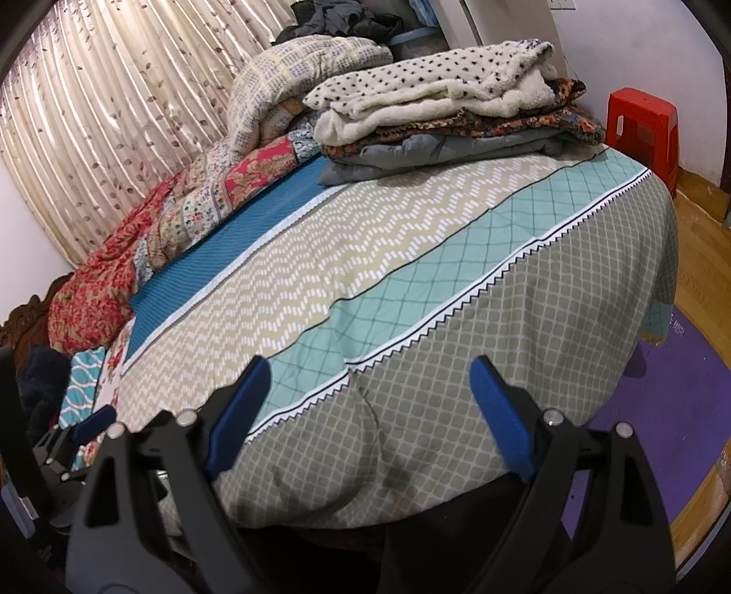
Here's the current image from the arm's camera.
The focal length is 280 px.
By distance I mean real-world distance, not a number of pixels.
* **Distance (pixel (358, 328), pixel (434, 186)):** 25.2 centimeters.
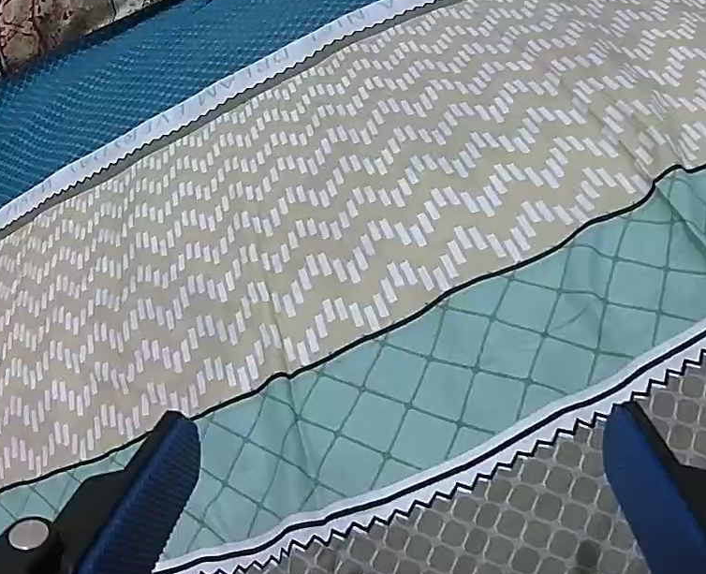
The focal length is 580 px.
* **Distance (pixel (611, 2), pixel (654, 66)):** 9.8 centimeters.
